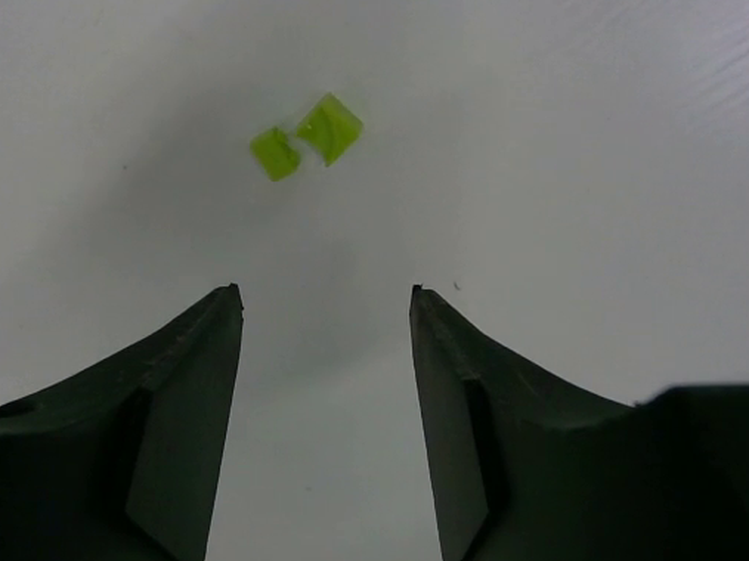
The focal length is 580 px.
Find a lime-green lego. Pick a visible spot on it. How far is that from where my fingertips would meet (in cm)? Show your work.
Where the fingertips would meet: pixel (323, 301), depth ≈ 14.9 cm
Lime-green lego: pixel (330, 129), depth ≈ 19.4 cm
Forward = object depth − fingertip depth = 19.4 − 14.9 = 4.5 cm
Right of the fingertips ≈ 0.0 cm
Down from the fingertips ≈ -5.2 cm
Straight-line distance = √(forward² + right² + down²) = √(4.5² + 0.0² + (-5.2)²) = 6.9 cm
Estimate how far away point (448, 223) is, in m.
0.21
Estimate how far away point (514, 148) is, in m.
0.19
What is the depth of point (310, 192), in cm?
21.1
